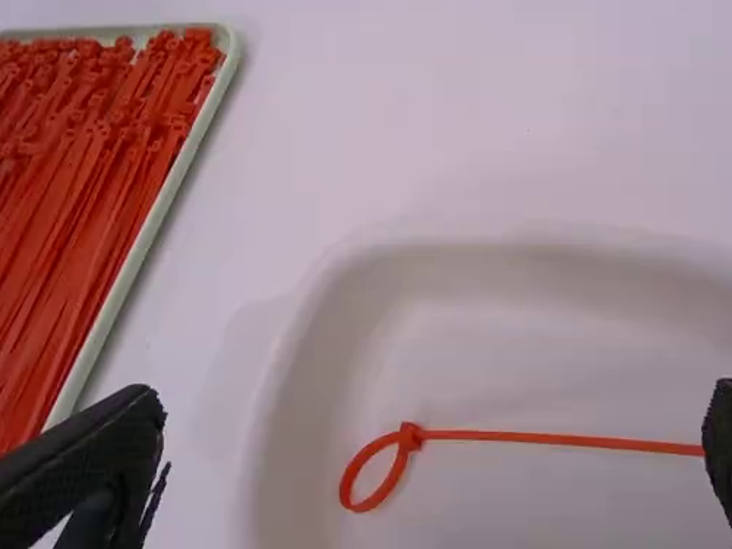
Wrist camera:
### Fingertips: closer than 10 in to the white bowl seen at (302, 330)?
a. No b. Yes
b

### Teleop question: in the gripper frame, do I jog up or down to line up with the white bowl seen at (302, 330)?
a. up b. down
b

